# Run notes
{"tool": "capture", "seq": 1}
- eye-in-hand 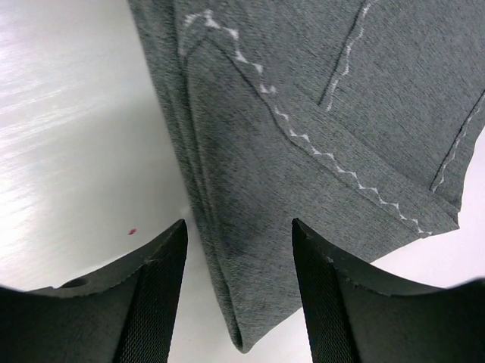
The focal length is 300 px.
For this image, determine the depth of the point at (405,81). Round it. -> approximately 0.20 m
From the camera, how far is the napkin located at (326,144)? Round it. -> approximately 0.17 m
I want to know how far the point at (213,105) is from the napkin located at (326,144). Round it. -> approximately 0.08 m
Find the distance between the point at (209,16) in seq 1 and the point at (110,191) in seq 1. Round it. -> approximately 0.08 m
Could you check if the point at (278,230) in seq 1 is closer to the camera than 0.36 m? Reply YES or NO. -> YES
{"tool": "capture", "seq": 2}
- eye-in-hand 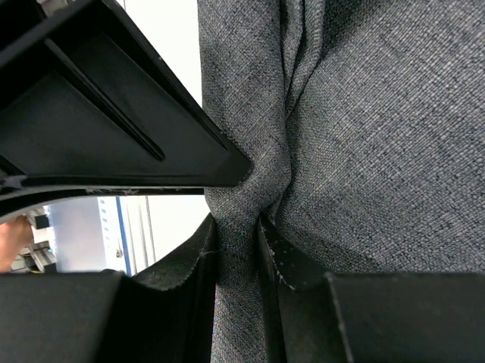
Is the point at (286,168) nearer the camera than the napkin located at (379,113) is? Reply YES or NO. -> NO
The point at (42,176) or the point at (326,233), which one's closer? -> the point at (42,176)
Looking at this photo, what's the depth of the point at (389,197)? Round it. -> approximately 0.10 m
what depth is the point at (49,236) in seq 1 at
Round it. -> approximately 0.12 m
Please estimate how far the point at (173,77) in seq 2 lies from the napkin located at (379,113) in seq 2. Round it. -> approximately 0.07 m
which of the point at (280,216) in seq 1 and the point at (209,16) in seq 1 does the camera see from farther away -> the point at (280,216) in seq 1
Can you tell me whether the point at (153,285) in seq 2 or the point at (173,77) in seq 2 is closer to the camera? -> the point at (153,285) in seq 2
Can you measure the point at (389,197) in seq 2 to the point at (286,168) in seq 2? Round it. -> approximately 0.04 m
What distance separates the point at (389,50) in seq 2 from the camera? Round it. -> approximately 0.10 m
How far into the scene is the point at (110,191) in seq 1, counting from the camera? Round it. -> approximately 0.13 m
